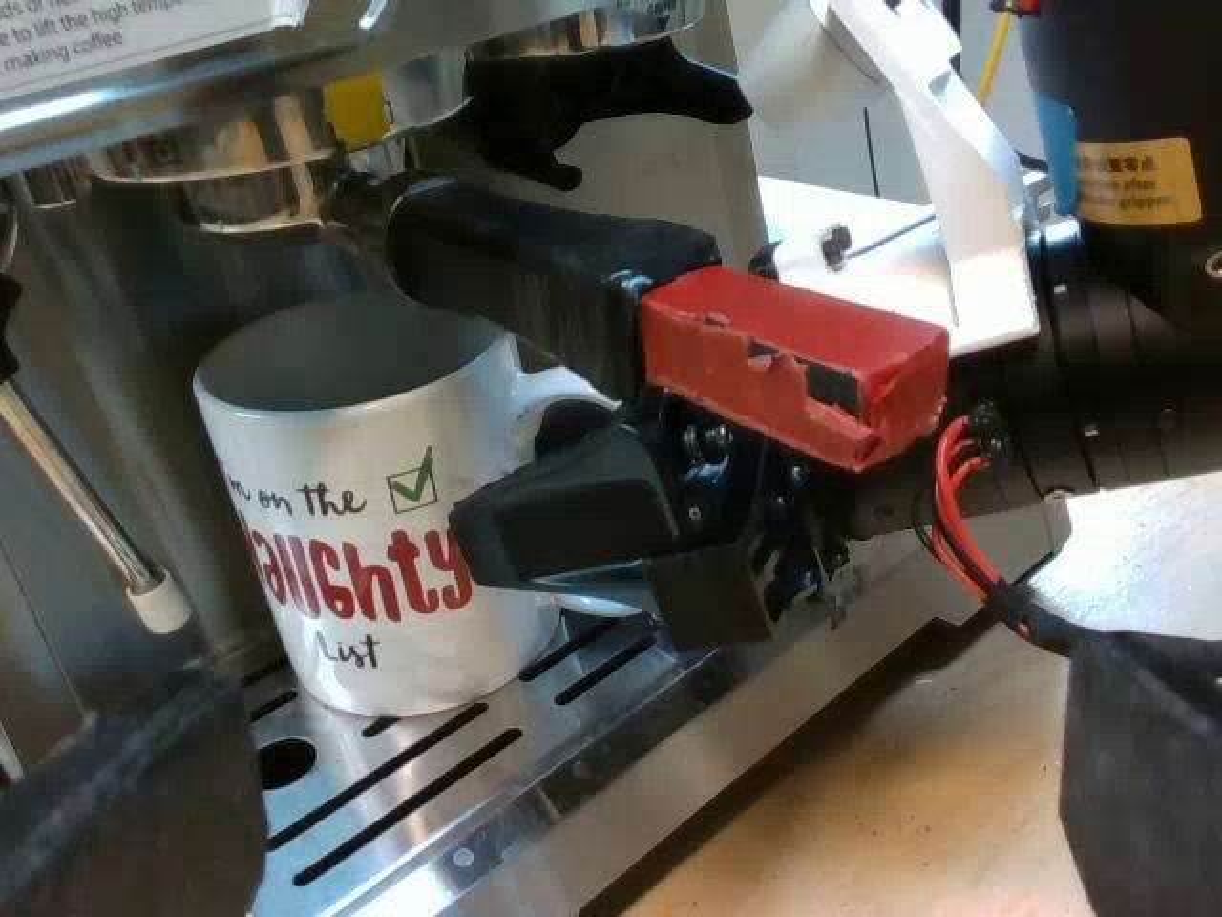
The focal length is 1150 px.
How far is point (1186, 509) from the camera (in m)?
0.45
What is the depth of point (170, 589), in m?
0.33
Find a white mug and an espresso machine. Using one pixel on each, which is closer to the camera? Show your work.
White mug: pixel (363, 516), depth ≈ 28.0 cm
Espresso machine: pixel (230, 115), depth ≈ 20.5 cm
Comparison: 20.5 < 28.0
Answer: espresso machine
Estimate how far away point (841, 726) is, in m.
0.37
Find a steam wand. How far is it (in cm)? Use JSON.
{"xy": [98, 516], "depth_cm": 30.6}
